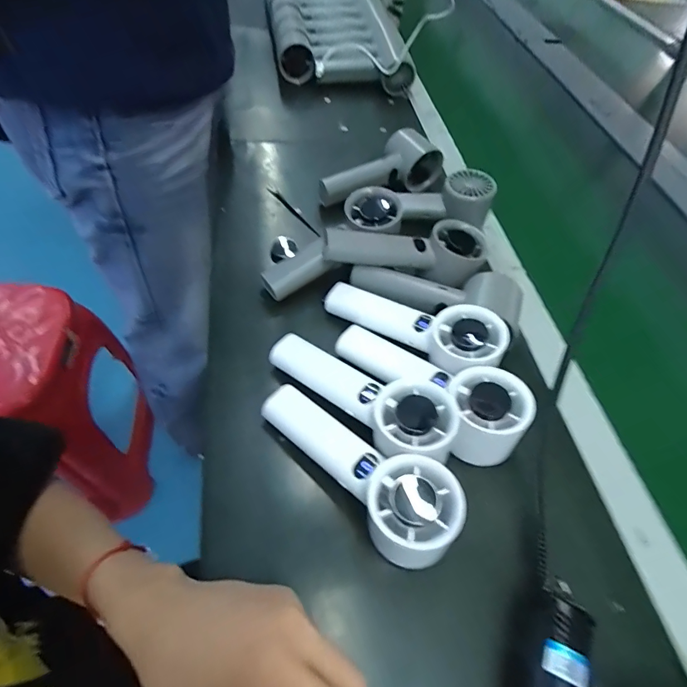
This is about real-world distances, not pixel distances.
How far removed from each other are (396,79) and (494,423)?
58.4cm

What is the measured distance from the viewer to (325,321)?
39.8 centimetres

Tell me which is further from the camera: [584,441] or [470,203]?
[470,203]

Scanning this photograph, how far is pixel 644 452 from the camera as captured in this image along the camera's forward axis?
0.742 meters

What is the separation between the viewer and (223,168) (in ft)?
1.628

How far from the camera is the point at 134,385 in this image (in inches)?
40.07

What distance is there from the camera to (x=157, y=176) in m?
0.451

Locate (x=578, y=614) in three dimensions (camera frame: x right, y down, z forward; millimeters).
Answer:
(138, 160, 250)

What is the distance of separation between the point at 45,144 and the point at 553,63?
0.970 metres

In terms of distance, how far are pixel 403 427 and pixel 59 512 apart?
262mm

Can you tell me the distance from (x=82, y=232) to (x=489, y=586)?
56.6 centimetres

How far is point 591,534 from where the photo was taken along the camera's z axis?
328 millimetres

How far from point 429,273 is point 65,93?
52.8cm

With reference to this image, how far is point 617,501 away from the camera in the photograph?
1.105 feet

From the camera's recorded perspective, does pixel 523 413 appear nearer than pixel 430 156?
Yes

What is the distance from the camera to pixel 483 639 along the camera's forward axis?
0.269 m

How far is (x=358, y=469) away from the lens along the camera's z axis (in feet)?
0.919

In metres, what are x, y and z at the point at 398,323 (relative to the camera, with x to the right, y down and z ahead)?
(0.048, -0.018, 0.365)

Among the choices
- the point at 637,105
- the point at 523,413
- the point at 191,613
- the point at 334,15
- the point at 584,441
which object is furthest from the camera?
the point at 637,105

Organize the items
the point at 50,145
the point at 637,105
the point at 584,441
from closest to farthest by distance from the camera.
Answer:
the point at 584,441 < the point at 50,145 < the point at 637,105

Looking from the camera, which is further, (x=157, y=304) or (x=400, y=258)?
(x=157, y=304)

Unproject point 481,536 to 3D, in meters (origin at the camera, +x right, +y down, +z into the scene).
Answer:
(0.100, 0.142, 0.306)

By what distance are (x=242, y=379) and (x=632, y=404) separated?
0.747 metres
